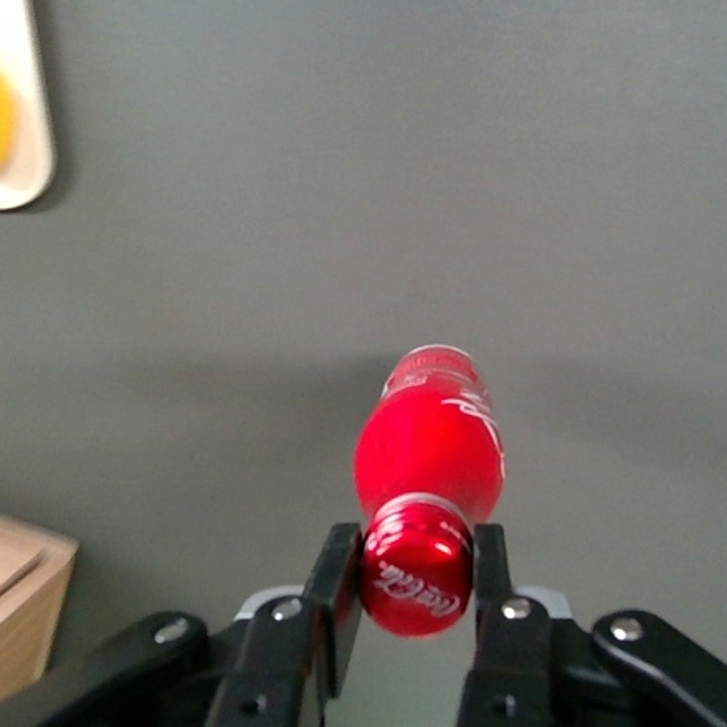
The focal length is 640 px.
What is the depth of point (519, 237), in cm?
40.8
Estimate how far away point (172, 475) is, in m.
0.45
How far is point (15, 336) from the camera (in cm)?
42.8
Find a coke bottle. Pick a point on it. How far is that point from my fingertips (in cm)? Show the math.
Where the fingertips would meet: pixel (408, 560), depth ≈ 15.5 cm
Coke bottle: pixel (428, 460), depth ≈ 17.2 cm
Forward = object depth − fingertip depth = 17.2 − 15.5 = 1.7 cm
Right of the fingertips ≈ 0.4 cm
Down from the fingertips ≈ -2.1 cm
Total distance = √(forward² + right² + down²) = √(1.7² + 0.4² + (-2.1)²) = 2.7 cm
